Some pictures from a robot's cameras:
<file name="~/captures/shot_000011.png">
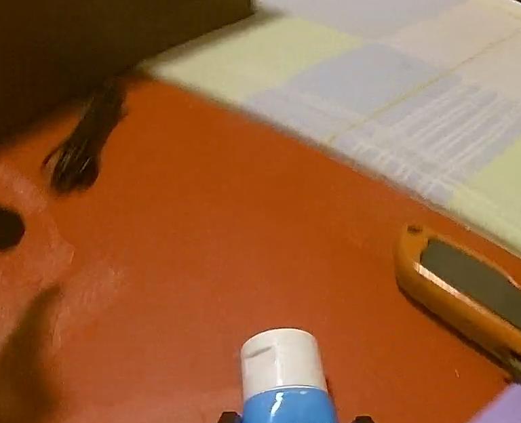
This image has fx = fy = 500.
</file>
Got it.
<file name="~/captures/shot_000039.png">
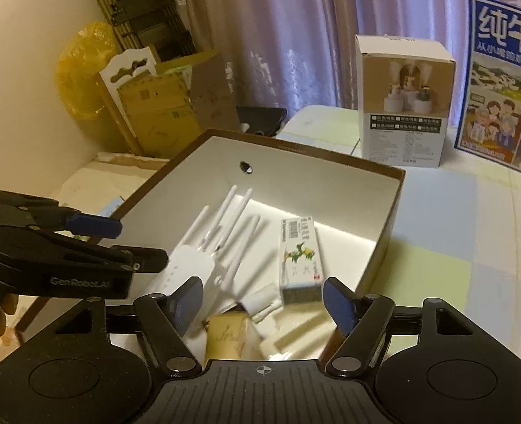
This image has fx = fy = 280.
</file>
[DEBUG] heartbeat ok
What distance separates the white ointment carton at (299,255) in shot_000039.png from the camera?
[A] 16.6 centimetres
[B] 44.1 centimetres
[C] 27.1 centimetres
[C]
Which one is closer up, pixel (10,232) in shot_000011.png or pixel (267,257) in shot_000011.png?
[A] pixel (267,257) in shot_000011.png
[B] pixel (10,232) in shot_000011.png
[B]
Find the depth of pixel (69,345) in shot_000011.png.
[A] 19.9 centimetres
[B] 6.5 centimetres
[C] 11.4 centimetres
[A]
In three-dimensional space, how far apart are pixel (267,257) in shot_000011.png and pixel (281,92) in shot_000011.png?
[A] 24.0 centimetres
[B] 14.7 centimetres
[B]
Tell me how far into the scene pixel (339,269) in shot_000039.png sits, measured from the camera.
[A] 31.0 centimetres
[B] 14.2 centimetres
[A]
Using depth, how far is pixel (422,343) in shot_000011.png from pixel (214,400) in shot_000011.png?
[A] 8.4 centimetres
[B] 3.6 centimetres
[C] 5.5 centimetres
[A]
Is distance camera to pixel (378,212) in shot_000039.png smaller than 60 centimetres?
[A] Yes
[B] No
[A]
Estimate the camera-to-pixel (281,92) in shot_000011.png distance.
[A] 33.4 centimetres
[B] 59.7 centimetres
[A]
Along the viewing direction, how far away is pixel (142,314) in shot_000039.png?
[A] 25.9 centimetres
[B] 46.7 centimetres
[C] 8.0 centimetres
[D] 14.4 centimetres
[C]
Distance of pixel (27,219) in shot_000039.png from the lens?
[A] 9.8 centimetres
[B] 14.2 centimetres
[B]
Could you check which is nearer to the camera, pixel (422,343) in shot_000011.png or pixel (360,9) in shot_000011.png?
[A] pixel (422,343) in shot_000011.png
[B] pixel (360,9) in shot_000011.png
[A]
